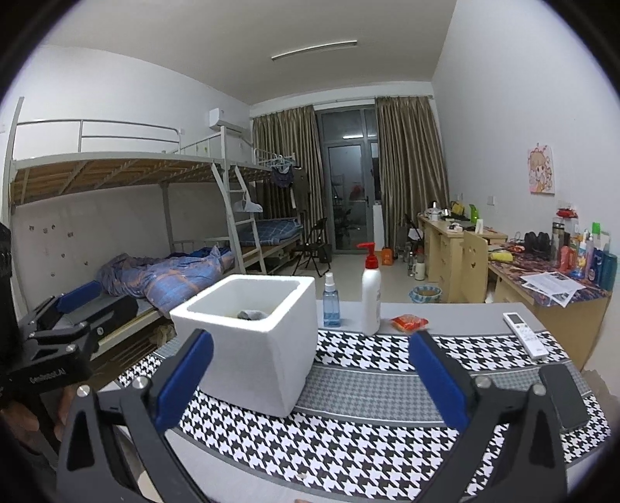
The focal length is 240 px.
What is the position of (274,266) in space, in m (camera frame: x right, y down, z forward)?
(-0.515, 0.048, 3.392)

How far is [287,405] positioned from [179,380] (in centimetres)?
26.6

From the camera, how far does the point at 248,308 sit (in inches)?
17.26

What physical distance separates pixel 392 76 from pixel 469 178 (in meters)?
2.24

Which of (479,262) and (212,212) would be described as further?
(212,212)

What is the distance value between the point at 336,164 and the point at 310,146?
55.2 centimetres

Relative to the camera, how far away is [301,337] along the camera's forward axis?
1.140 ft

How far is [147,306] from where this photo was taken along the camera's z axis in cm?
132.8

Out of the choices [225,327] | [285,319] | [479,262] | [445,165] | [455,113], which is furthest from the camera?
[445,165]

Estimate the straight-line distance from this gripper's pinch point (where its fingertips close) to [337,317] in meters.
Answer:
0.43

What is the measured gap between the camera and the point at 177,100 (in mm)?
2242

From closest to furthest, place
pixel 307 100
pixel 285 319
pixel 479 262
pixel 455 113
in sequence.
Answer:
pixel 285 319
pixel 479 262
pixel 455 113
pixel 307 100

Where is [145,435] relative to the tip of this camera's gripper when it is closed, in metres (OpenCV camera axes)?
(-0.048, 0.012, -0.088)

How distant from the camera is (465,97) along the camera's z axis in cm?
173.7

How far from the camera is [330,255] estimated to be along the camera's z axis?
152.08 inches

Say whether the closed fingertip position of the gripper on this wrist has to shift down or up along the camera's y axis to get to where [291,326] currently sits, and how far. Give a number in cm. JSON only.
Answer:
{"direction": "down", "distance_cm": 4.6}

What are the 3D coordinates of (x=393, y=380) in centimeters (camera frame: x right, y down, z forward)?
(14.1, 19.6, 34.7)

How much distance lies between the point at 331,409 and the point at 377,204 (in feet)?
12.60

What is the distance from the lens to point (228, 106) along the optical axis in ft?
10.76

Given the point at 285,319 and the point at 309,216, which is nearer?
the point at 285,319

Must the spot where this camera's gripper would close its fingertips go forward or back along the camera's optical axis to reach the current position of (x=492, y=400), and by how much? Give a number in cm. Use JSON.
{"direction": "back", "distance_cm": 7.8}

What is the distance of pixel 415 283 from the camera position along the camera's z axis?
2610 millimetres

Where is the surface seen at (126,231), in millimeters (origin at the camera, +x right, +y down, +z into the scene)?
(-1870, -321, 1875)

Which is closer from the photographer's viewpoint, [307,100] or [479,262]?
[479,262]

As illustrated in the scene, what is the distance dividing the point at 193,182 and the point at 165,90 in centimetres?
141.5

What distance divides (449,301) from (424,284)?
0.84 m

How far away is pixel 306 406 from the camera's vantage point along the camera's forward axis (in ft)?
1.04
